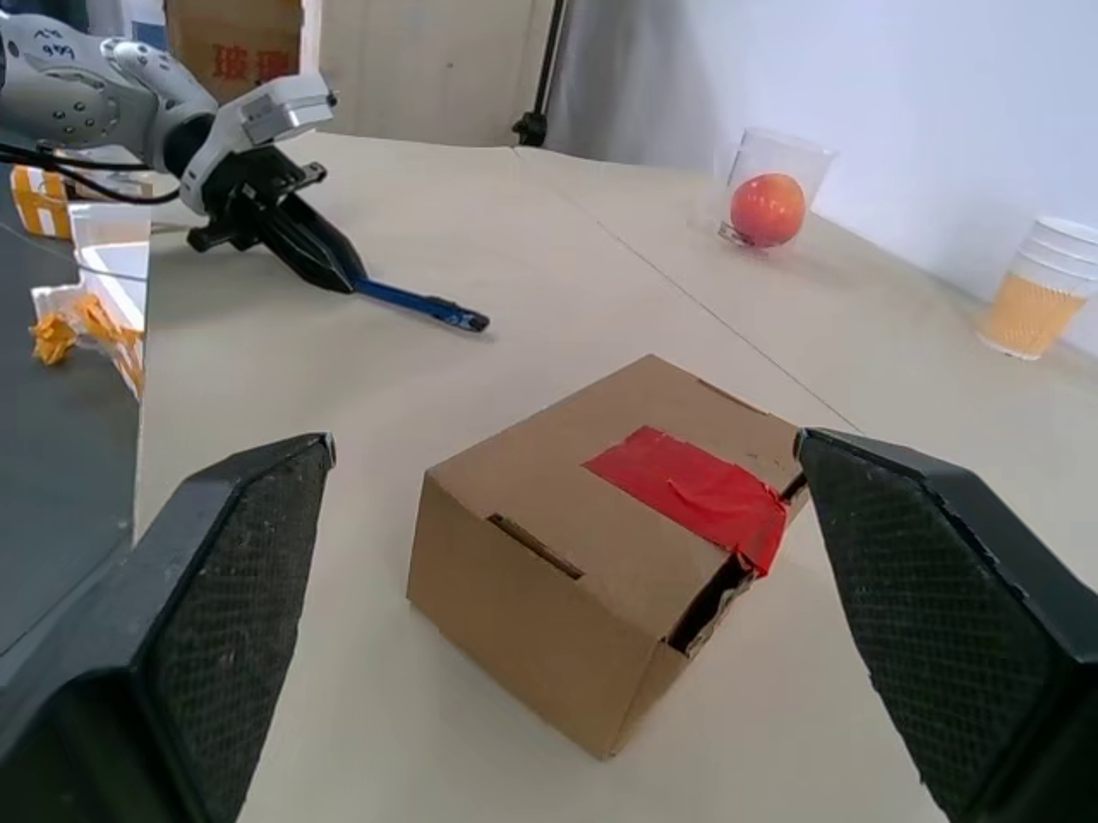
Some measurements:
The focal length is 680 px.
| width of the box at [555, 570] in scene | 90 millimeters |
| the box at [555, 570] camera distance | 185 millimeters |
